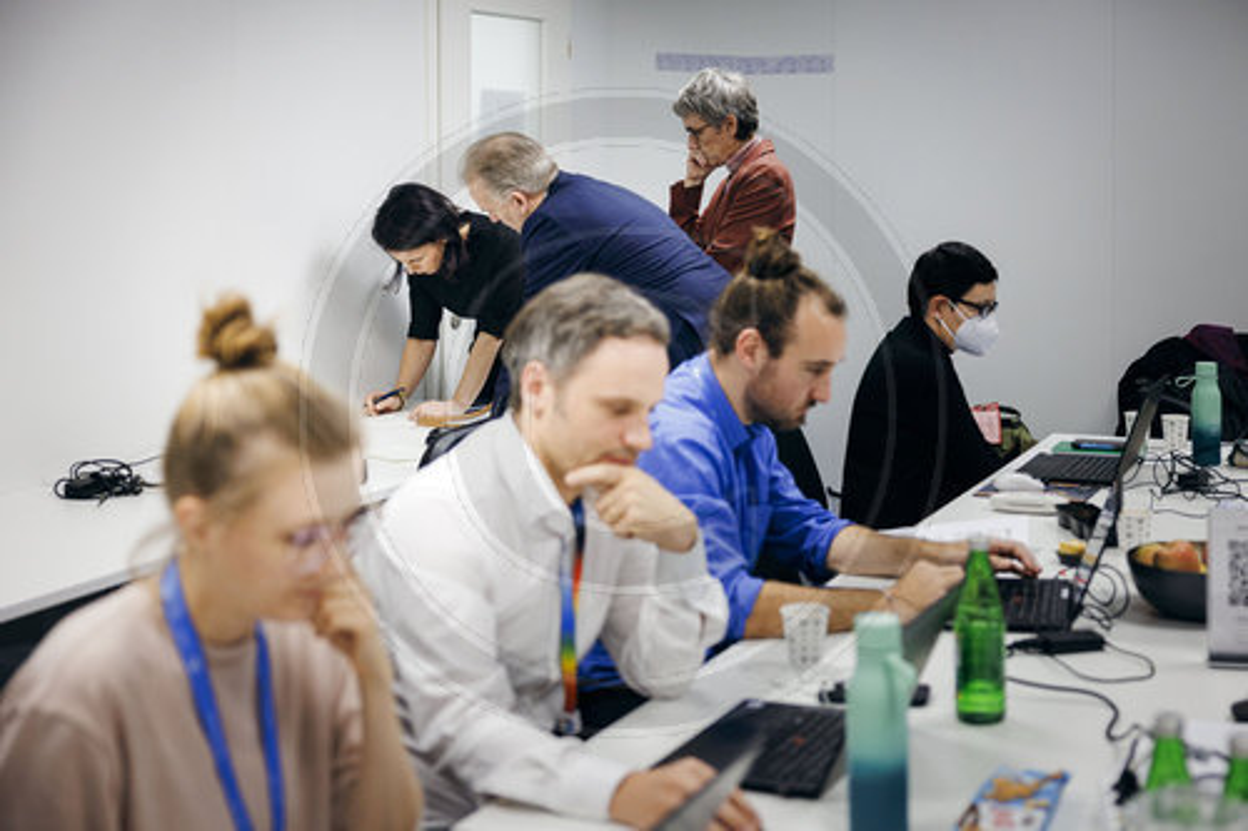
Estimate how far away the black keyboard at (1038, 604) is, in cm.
169.5
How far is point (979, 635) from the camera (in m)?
1.291
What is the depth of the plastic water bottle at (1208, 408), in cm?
288.9
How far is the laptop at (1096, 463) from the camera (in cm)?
288.3
